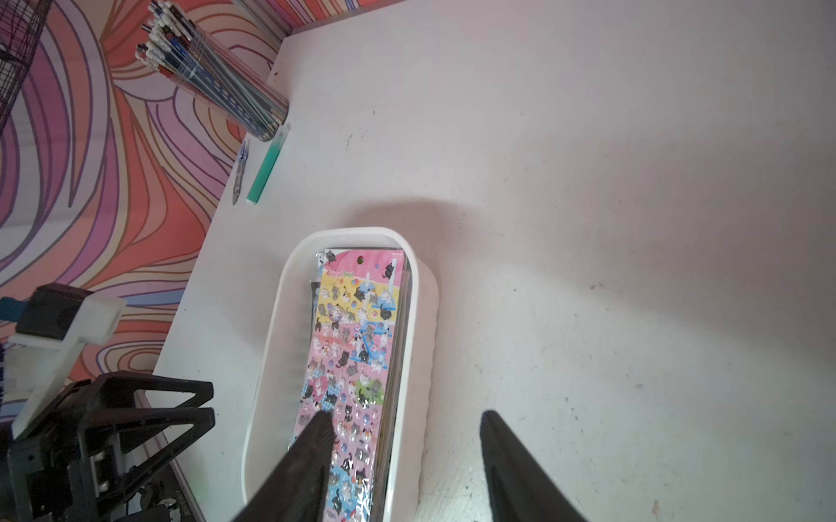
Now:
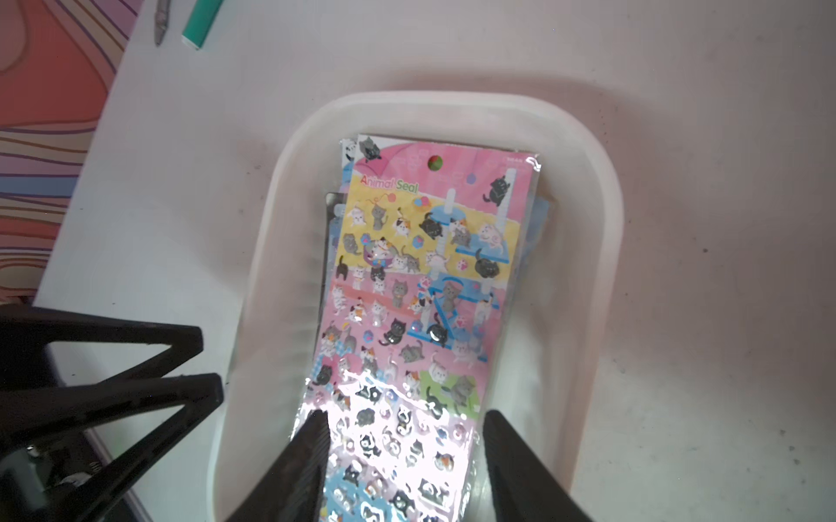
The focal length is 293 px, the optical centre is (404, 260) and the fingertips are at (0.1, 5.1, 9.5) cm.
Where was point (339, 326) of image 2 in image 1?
[316, 360]
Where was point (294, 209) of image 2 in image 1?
[293, 293]
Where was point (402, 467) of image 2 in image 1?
[347, 442]
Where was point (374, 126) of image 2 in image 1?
[330, 245]
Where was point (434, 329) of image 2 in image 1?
[362, 353]
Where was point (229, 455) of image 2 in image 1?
[251, 453]
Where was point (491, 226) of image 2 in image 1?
[386, 291]
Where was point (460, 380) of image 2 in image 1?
[375, 382]
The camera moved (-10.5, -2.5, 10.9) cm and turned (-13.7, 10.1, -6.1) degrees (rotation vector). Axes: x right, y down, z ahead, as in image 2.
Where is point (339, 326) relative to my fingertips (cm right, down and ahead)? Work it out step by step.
In image 1: (316, 360)
Lens distortion: small
Without the rotation = (316, 360) rotated by (13.7, -10.1, 6.1) degrees = (255, 278)
Shift in x = 255 - 339 = -84 px
Pixels from centre = 255 - 404 = -149 px
Depth = (focal length * move right - pixels from centre * move ahead) / shift = (293 * (-10.5) - (-149) * 10.9) / (-84) = (-3076.5 - (-1624.1)) / (-84) = -1452.4 / (-84) = 17.3 cm
Right of the camera: about -3.9 cm
Down from the camera: about 3.7 cm
Offset = (right, down, depth) - fingertips = (-3.9, 3.7, 17.3) - (0.1, 5.1, 9.5) = (-4.0, -1.4, 7.8) cm
Between the fingers? no
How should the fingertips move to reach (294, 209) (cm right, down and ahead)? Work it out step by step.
In image 1: (293, 293)
Lens distortion: small
Without the rotation = (293, 293) rotated by (13.7, -10.1, 6.1) degrees = (229, 206)
Shift in x = 229 - 294 = -65 px
Pixels from centre = 229 - 404 = -175 px
Depth = (focal length * move right - pixels from centre * move ahead) / shift = (293 * (-10.5) - (-175) * 10.9) / (-65) = (-3076.5 - (-1907.5)) / (-65) = -1169 / (-65) = 18.0 cm
Right of the camera: about -6.8 cm
Down from the camera: about -2.9 cm
Offset = (right, down, depth) - fingertips = (-6.8, -2.9, 18.0) - (0.1, 5.1, 9.5) = (-6.9, -8.0, 8.5) cm
Between the fingers? no
